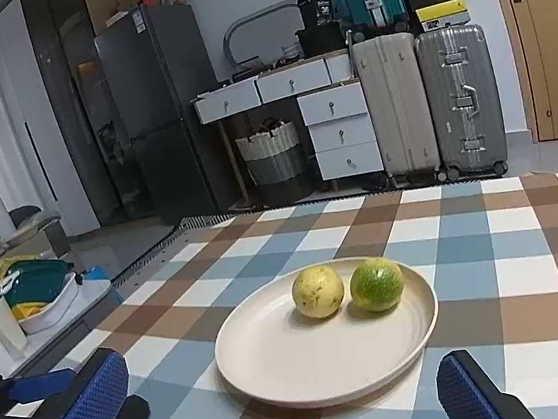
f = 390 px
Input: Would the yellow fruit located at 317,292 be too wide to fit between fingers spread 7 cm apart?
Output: No
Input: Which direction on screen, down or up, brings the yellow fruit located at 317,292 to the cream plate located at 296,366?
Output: down
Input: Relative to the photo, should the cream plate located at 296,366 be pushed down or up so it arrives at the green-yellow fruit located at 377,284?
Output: up
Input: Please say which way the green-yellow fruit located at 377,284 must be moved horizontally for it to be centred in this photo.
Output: left
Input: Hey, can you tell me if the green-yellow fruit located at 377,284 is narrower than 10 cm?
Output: Yes
